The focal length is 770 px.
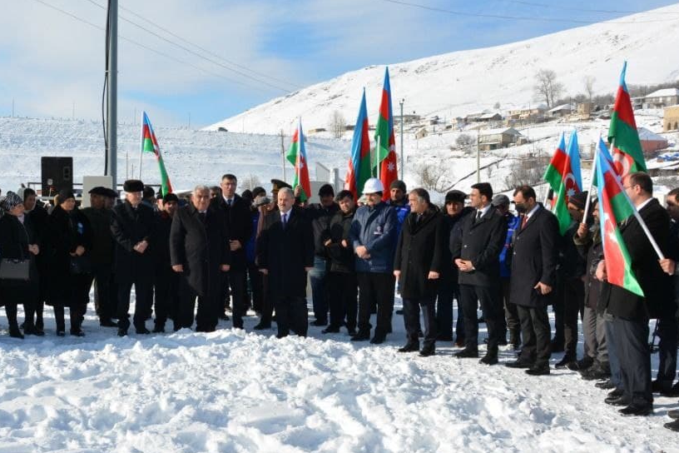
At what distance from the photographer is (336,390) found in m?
6.28

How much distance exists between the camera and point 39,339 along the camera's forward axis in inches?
347

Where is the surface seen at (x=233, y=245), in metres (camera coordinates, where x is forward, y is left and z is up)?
(10.26, 1.42, -0.25)

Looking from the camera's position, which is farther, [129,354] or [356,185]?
[356,185]

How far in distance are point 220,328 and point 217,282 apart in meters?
1.40

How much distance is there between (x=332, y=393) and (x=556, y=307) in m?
4.21

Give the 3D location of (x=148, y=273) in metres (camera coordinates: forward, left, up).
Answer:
(9.49, 2.39, -0.59)

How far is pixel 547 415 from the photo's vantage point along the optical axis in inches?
243

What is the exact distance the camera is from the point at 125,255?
9376 mm

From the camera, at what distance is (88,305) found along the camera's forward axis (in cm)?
1225

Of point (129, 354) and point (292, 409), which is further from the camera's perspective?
point (129, 354)

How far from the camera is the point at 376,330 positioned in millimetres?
9692

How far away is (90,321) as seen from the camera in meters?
10.6

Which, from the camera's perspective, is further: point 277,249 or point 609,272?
point 277,249

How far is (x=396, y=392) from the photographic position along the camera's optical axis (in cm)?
636

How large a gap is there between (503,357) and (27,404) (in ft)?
18.2

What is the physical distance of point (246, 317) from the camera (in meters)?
11.7

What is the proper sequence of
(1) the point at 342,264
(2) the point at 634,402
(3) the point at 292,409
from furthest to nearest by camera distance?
(1) the point at 342,264
(2) the point at 634,402
(3) the point at 292,409

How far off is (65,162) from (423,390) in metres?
9.50

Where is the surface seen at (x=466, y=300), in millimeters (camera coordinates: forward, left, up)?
(8984, -1435, -841)

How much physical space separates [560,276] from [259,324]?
12.9ft

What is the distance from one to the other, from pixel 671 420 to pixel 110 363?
488 cm

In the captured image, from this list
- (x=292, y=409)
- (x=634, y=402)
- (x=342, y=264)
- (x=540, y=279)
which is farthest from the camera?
(x=342, y=264)
